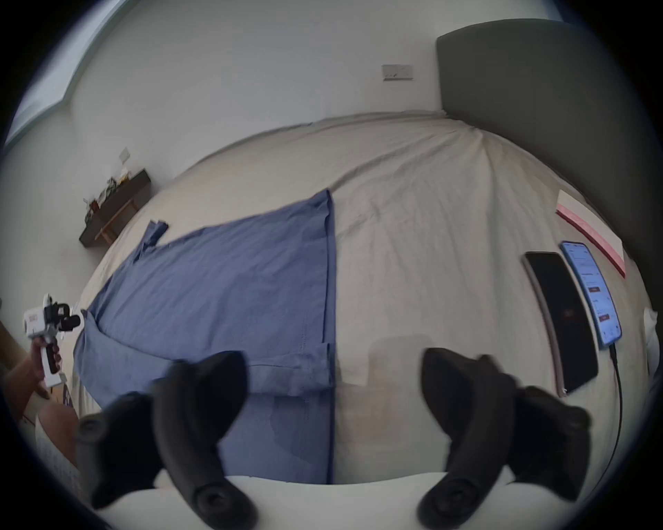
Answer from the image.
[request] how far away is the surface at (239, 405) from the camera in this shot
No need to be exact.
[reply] roughly 7cm
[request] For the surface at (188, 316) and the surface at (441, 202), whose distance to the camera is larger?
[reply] the surface at (441, 202)
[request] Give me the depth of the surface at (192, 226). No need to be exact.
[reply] roughly 36cm
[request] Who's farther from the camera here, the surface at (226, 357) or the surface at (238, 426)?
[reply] the surface at (238, 426)
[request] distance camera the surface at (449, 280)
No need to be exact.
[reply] roughly 16cm
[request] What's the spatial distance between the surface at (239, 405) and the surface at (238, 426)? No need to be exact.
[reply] roughly 8cm
